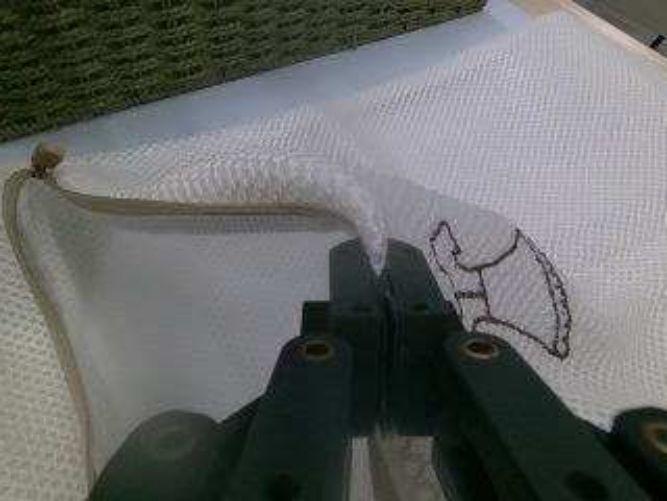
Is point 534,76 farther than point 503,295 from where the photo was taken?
Yes

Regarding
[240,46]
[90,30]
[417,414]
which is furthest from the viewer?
[240,46]

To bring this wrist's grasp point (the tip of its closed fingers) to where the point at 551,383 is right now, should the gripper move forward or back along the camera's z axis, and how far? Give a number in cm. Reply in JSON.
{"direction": "forward", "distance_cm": 7.4}

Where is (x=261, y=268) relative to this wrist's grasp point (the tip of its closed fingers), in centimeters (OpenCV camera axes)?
(-3.9, 0.1, 7.7)

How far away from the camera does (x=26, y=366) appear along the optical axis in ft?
0.581

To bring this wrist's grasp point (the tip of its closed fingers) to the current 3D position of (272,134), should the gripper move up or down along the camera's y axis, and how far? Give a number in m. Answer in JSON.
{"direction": "up", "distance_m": 0.071}

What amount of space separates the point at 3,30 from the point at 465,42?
0.981 feet

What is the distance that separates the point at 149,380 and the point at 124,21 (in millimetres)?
190

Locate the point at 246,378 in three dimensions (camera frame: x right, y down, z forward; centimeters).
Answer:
(-3.3, 5.0, 17.5)

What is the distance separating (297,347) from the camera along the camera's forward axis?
0.236 ft

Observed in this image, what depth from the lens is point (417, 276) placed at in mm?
93

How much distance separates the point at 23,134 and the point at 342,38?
0.212 meters

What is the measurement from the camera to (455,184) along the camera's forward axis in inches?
9.83

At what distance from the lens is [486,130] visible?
276 mm

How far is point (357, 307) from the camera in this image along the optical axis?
3.25 inches

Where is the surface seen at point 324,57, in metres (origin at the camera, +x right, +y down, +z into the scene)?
(-0.007, -0.138, 0.324)

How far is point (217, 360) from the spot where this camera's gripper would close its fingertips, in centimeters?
9.4

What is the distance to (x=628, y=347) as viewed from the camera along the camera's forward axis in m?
0.198

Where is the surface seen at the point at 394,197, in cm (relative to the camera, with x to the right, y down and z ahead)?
(3.2, -2.8, 23.5)

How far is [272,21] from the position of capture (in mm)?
285

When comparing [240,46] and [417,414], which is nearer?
[417,414]

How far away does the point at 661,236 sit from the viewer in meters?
0.237

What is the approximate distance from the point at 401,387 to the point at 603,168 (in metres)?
0.245

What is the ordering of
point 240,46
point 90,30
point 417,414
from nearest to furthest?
point 417,414, point 90,30, point 240,46

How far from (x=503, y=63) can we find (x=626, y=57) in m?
0.090

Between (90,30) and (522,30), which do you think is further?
(522,30)

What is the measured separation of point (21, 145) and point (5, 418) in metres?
0.158
